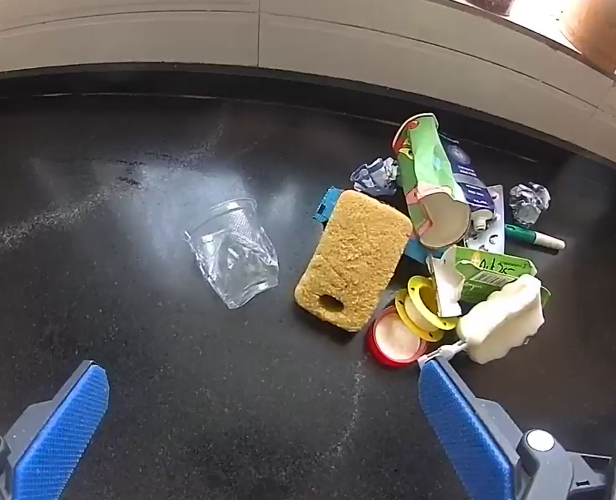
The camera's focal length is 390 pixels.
Query: I'm wondering how far the point at (241,209) is from the point at (269,275). Measure in centimetres. Tell me briefly.
Result: My estimate is 7.4 cm.
Query: For this image, determine the depth of the point at (574,327). Measure in centimetres. Tell me briefly.
Result: It's roughly 35.6 cm from the lens.
Query: Tell which is farther away: the point at (241,209) or the point at (410,446). Tell me briefly.
Result: The point at (241,209) lies farther out.
Query: What's the camera depth reading for the point at (268,490), in centimetres? Tell me briefly.
Result: Estimated at 25.2 cm.
Query: Judge whether the point at (152,95) lies more than 20 cm away from the camera. Reply YES or NO.
Result: YES.
Query: Depth estimate for the point at (347,237), please. Measure in centimetres. Tell me briefly.
Result: Looks like 30.4 cm.
Query: More than 20 cm between the camera and the point at (269,275)? Reply YES or NO.
Result: YES.
Query: how far between the point at (574,327) and the point at (410,446)
Measure in centimetres. Tell me briefly.
Result: They're about 24.3 cm apart.
